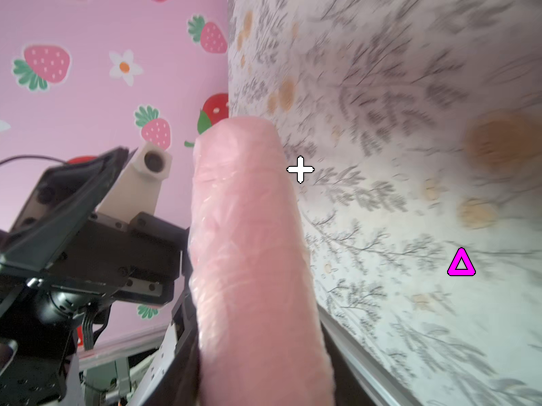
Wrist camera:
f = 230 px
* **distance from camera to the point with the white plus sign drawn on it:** 285 mm
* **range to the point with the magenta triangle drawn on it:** 148 mm
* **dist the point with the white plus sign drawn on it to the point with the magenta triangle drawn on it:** 174 mm
